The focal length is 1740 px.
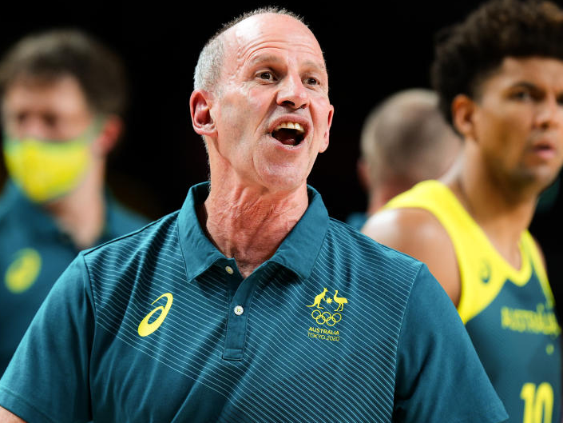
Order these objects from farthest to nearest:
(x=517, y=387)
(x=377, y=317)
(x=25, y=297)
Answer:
(x=25, y=297) → (x=517, y=387) → (x=377, y=317)

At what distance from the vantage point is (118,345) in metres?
3.78

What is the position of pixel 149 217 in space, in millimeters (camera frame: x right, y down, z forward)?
(-1673, 71, 22157)

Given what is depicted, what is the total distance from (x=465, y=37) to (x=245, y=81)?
2.41 metres

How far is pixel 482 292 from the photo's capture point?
17.6 feet

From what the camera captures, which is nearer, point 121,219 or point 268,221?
point 268,221

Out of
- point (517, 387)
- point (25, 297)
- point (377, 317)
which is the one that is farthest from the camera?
point (25, 297)

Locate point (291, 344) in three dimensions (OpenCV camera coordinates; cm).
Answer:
(2, 28, 371)

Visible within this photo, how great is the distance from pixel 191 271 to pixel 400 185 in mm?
3662

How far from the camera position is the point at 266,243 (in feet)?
13.4

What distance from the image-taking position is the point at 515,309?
5501 mm

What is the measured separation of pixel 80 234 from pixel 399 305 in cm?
411

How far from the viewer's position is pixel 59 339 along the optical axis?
381 centimetres

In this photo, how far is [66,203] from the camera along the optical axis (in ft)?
25.8

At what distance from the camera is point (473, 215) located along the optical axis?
5.82m

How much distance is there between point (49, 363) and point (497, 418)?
967 millimetres

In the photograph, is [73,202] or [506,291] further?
[73,202]

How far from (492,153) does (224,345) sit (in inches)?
90.2

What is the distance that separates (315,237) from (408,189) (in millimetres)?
3566

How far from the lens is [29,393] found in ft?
12.2

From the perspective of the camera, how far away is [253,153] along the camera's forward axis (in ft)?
12.9

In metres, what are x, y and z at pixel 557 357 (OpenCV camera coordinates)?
(0.92, 0.48, 5.80)

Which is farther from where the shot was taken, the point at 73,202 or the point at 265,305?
the point at 73,202
